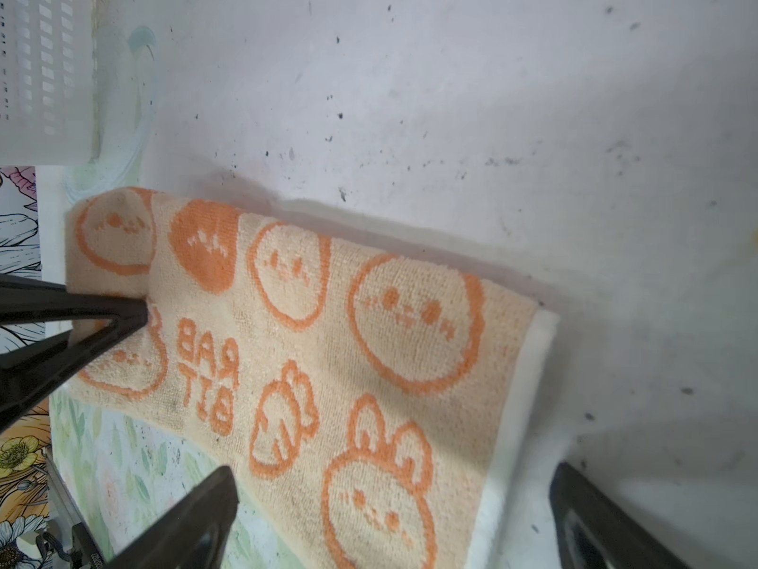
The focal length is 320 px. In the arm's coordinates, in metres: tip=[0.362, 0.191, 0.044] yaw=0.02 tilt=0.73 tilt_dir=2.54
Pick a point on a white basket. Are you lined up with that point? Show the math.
White basket: pixel (20, 66)
Where the gripper would land if lowered straight down: (418, 457)
Offset right in the picture ≈ -0.330 m
Offset up in the picture ≈ 0.211 m
Picture right, in the arm's axes = (cos(yaw), sin(yaw)) = (cos(0.02), sin(0.02)) = (1.000, 0.020)
Picture up, in the arm's axes = (-sin(yaw), cos(yaw)) = (-0.020, 1.000)
Move = offset right × picture right + offset up × picture up = -0.330 × (1.000, 0.020) + 0.211 × (-0.020, 1.000) = (-0.334, 0.204) m
New position = tip + move = (0.362, 0.191) + (-0.334, 0.204) = (0.028, 0.395) m
Length of the move = √((-0.334)² + 0.204²) = 0.391 m
Lined up (within 0.02 m)? 0.391 ≥ 0.02, so no
